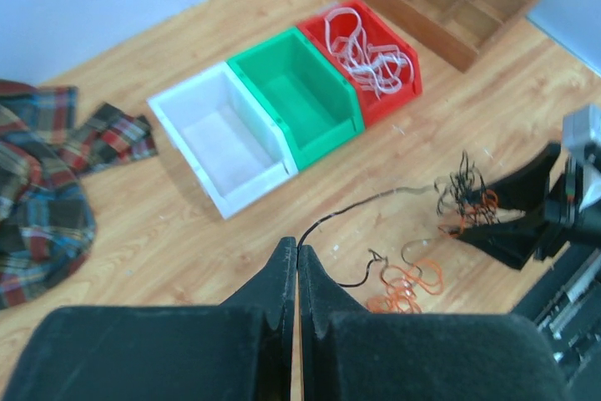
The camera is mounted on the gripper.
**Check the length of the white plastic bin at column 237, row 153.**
approximately 18.5 cm

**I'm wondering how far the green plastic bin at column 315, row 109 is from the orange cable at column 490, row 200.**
approximately 28.8 cm

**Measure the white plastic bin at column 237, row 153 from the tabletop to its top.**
approximately 7.7 cm

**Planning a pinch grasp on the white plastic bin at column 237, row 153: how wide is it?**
approximately 11.9 cm

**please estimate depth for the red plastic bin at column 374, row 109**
approximately 52.6 cm

